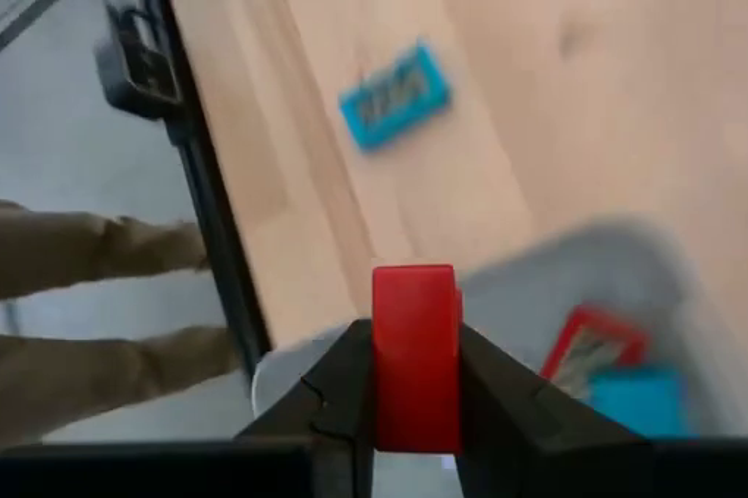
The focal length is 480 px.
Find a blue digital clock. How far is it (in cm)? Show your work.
Location: (398, 97)
Opposite edges: (350, 129), (437, 71)
Span in pixels = √((437 − 350)² + (129 − 71)²) = 105 px
True span ≈ 6.2 cm
Depth = focal length × true span ÷ span in pixels = 480 × 6.2 ÷ 105 = 28.3 cm
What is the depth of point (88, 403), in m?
0.753
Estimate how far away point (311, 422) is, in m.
0.062
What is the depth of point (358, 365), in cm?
8.1
